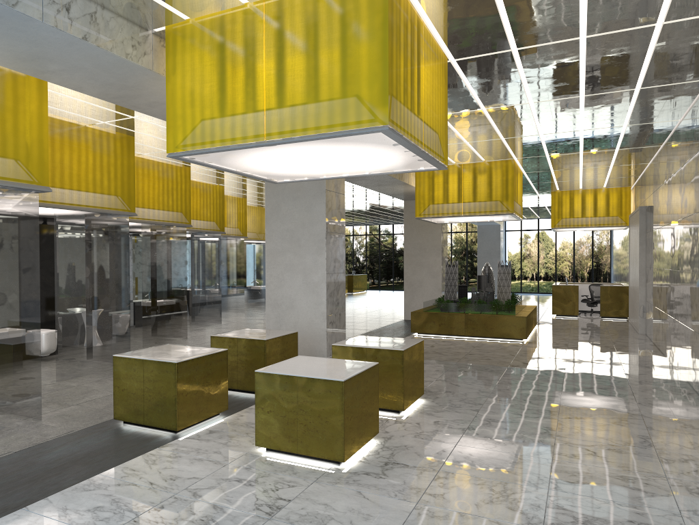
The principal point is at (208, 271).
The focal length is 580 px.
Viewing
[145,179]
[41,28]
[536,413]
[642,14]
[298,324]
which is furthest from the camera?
[145,179]

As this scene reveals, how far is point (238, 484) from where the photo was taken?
275 inches

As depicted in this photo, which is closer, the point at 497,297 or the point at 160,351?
the point at 160,351

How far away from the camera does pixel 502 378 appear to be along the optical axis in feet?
43.2

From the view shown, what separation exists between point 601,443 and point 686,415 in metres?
2.87

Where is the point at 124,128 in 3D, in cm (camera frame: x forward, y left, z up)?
(1417, 201, 348)

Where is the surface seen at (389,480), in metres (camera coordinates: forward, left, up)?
(7.09, -2.20, -2.54)

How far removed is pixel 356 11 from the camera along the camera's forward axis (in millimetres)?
6634

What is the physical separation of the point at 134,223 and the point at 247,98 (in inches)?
473

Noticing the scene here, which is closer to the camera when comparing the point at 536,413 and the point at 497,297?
the point at 536,413

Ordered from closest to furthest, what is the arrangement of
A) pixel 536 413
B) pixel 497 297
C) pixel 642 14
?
pixel 642 14
pixel 536 413
pixel 497 297

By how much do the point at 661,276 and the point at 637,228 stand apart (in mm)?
5936

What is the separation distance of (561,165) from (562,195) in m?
8.63

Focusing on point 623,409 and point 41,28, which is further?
point 623,409

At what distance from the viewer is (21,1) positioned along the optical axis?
630 cm

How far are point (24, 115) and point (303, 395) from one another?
20.2 ft

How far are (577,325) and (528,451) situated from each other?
19.0 m

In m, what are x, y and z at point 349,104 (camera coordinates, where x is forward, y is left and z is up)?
(6.70, -1.63, 1.91)

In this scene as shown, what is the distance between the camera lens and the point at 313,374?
307 inches

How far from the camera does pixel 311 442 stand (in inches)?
302

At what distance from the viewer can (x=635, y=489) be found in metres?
6.76

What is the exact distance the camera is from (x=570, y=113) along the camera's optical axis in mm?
12846

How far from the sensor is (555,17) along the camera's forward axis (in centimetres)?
777
